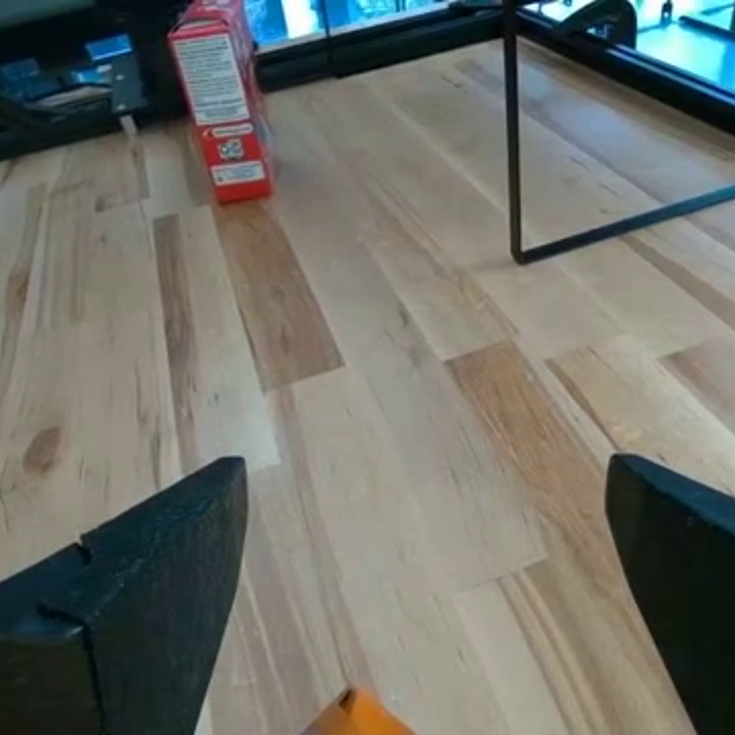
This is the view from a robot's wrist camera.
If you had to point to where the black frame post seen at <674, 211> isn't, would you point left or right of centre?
left
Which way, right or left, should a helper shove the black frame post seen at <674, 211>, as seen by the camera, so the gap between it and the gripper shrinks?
left
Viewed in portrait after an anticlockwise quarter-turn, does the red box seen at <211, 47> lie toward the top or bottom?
bottom
